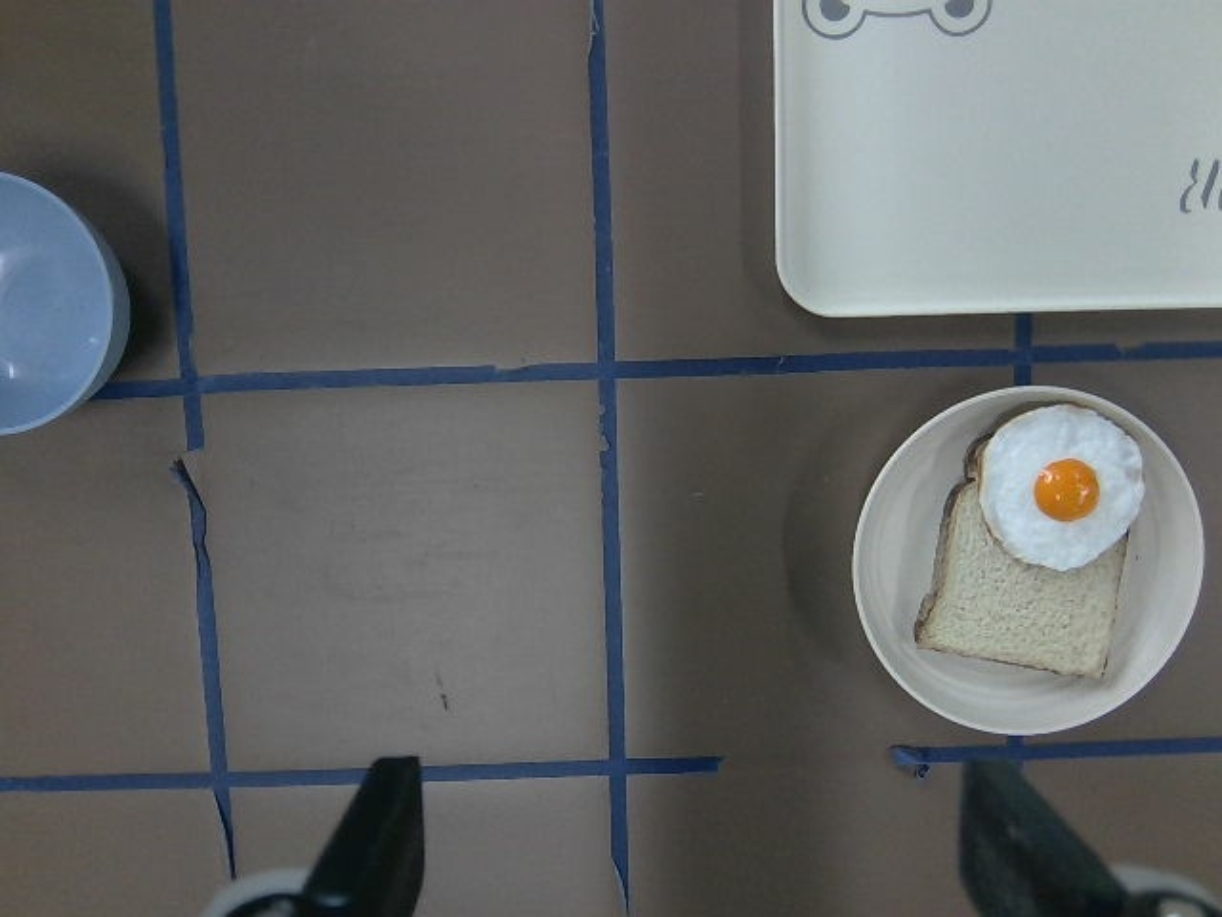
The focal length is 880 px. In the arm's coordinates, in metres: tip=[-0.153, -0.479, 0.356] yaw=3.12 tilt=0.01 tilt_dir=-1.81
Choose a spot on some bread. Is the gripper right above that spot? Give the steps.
Bread: pixel (1003, 610)
Where the gripper would land: (636, 501)
Offset right in the image ≈ 0.211 m
Offset up in the image ≈ -0.062 m
Image right, in the arm's axes = (cos(yaw), sin(yaw)) = (cos(3.12), sin(3.12)) = (-1.000, 0.022)
Image up, in the arm's axes = (-sin(yaw), cos(yaw)) = (-0.022, -1.000)
Move = offset right · image right + offset up · image up = 0.211 · (-1.000, 0.022) + (-0.062) · (-0.022, -1.000) = (-0.210, 0.067) m
New position = tip + move = (-0.153, -0.479) + (-0.210, 0.067) = (-0.363, -0.412) m
Length of the move = √((-0.210)² + 0.067²) = 0.220 m
Lined up (within 0.02 m)? 0.220 ≥ 0.02, so no
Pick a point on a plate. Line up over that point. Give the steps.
Plate: pixel (974, 692)
Where the gripper would land: (636, 501)
Offset right in the image ≈ 0.201 m
Offset up in the image ≈ -0.114 m
Image right, in the arm's axes = (cos(yaw), sin(yaw)) = (cos(3.12), sin(3.12)) = (-1.000, 0.022)
Image up, in the arm's axes = (-sin(yaw), cos(yaw)) = (-0.022, -1.000)
Move = offset right · image right + offset up · image up = 0.201 · (-1.000, 0.022) + (-0.114) · (-0.022, -1.000) = (-0.198, 0.118) m
New position = tip + move = (-0.153, -0.479) + (-0.198, 0.118) = (-0.351, -0.361) m
Length of the move = √((-0.198)² + 0.118²) = 0.230 m
Lined up before moving (within 0.02 m)? 0.230 ≥ 0.02, so no
